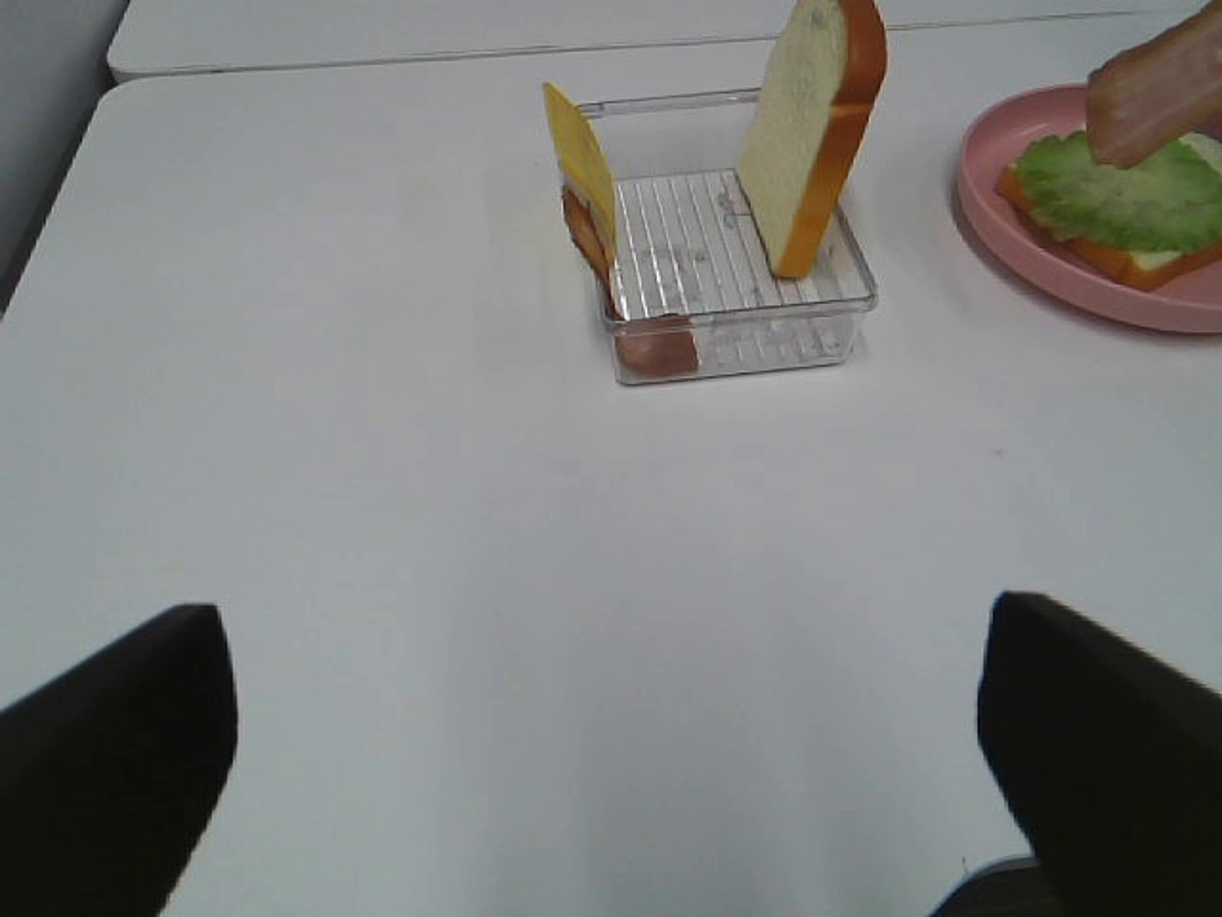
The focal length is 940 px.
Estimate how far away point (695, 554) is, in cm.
41.6
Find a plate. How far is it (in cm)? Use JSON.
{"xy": [1186, 304], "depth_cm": 47.4}
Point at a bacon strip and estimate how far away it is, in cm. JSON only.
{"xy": [1156, 90], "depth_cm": 45.8}
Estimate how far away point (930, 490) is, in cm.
43.8
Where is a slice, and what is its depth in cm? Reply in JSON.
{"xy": [825, 71], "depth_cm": 46.5}
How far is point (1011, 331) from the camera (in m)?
0.504
